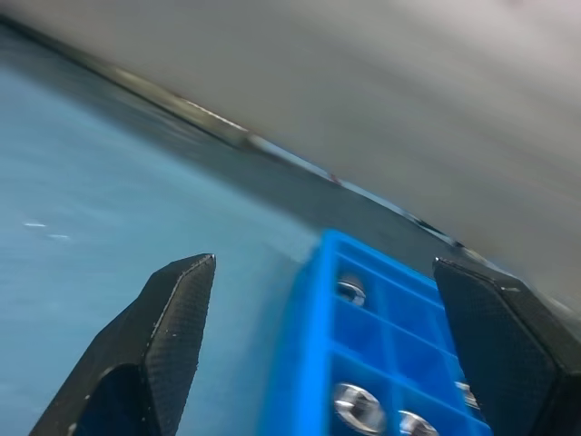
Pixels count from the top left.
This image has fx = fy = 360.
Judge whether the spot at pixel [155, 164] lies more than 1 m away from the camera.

No

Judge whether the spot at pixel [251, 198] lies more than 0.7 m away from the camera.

No

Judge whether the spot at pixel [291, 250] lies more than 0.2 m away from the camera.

Yes

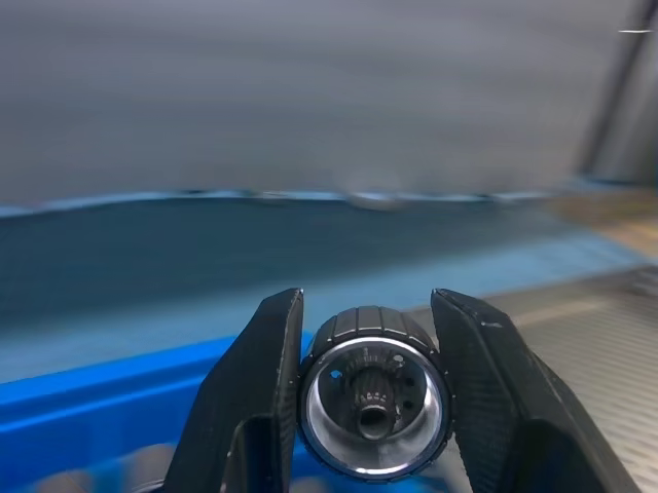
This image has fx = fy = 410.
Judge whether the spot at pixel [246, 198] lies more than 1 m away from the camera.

No

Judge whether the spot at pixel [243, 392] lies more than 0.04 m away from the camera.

Yes

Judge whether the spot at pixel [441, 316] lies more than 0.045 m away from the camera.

Yes

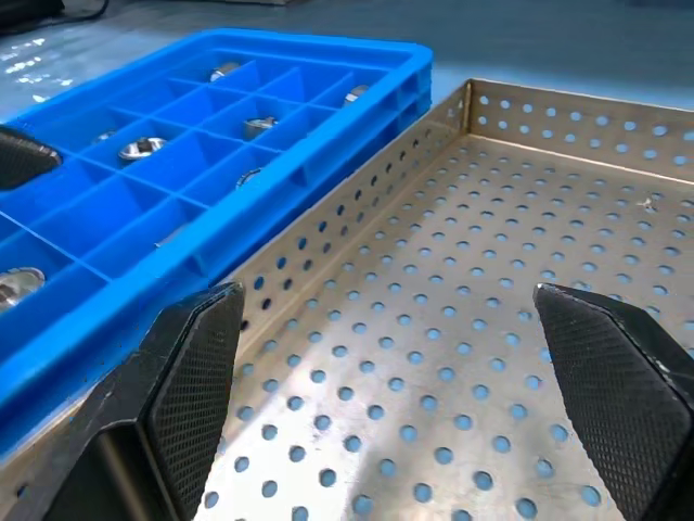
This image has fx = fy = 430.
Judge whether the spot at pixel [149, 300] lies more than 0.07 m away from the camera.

Yes

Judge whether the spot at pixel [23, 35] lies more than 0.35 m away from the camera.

Yes

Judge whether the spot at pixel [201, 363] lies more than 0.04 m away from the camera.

Yes

